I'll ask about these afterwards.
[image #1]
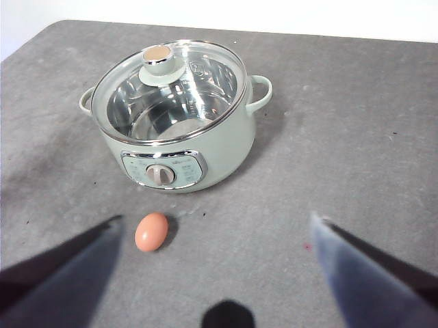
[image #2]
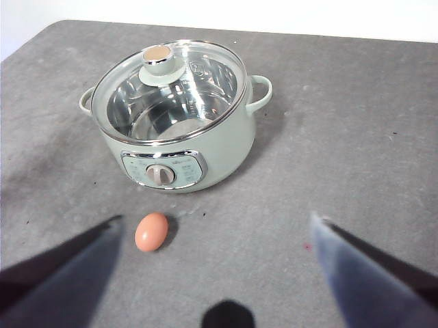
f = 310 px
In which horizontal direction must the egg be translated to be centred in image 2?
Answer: right
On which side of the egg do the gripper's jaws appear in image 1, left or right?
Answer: right
